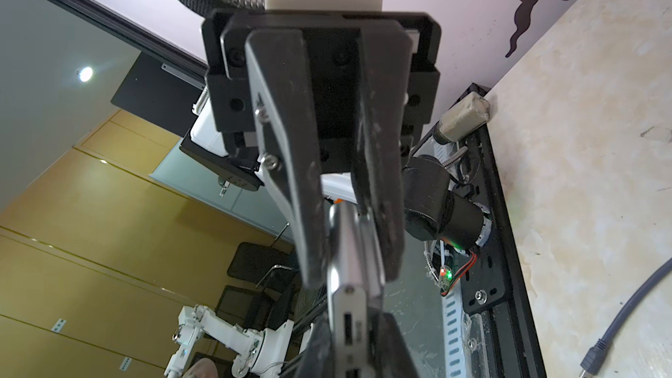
Prompt: what's the forward distance to the small plug seen at 594,359 from the fingertips along the gripper's axis
In inches, please. Tell me briefly.
Response: 4.0 in.

Prompt: What left-right and up-down translation of the end effector aligns it with the small plug seen at 594,359, leaving depth alone? In inches, please. Tell me briefly.
Response: Approximately 7.4 in to the right and 6.7 in down.

